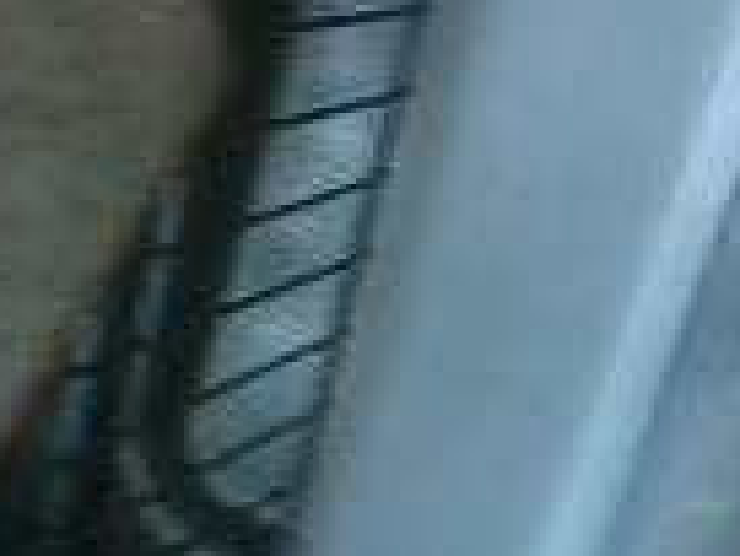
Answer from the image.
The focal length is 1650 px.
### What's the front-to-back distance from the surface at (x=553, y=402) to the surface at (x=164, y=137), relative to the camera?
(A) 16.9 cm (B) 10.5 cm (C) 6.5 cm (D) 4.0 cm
B

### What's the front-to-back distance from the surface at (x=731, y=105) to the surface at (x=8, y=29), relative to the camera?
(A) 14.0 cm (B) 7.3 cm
B

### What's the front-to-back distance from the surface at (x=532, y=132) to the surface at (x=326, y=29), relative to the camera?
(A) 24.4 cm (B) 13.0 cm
A

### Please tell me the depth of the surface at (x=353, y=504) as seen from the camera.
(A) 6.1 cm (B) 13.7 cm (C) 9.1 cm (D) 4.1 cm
B

